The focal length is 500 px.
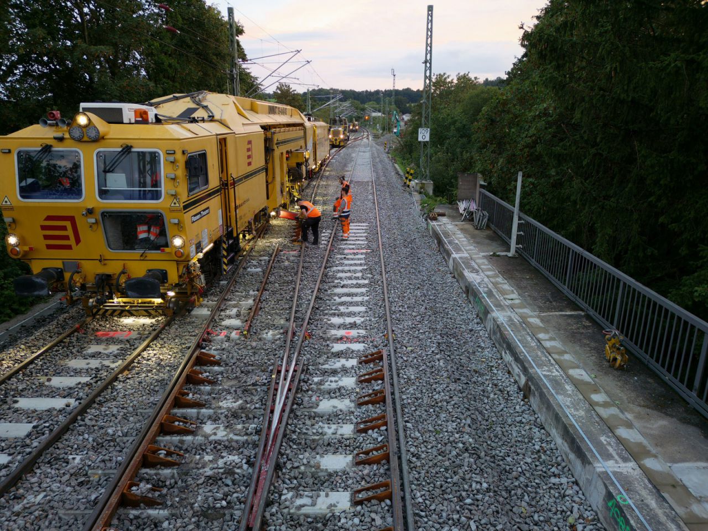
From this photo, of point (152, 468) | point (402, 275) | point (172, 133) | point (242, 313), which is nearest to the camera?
point (152, 468)

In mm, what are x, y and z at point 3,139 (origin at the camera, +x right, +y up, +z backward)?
(-5348, 1926, -7645)

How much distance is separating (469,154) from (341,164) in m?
16.0

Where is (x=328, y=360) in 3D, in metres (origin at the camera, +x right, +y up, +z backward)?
(-0.40, -1.47, -7.73)

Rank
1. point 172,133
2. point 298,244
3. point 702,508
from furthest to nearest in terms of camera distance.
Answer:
point 298,244 > point 172,133 > point 702,508

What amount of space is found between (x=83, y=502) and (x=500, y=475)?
13.7 ft

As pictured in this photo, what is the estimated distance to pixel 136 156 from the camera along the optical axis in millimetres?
7730

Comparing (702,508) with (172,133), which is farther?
(172,133)

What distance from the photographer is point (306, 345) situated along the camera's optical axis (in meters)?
8.19

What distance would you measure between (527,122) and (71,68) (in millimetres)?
13934

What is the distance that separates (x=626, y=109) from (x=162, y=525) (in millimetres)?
8371

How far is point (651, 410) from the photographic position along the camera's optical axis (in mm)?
5812

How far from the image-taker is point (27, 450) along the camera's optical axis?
5535 millimetres

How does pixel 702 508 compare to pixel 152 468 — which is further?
pixel 152 468

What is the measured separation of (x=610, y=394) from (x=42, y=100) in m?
16.1

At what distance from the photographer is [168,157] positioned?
25.2 feet

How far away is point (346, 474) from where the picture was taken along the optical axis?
5.30m

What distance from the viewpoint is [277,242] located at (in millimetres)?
14758

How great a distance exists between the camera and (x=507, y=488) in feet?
16.9

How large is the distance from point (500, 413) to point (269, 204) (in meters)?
11.4

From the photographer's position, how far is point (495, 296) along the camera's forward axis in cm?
951

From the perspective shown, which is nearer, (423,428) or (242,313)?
(423,428)

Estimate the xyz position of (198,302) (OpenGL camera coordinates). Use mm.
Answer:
(-3042, -721, -9836)
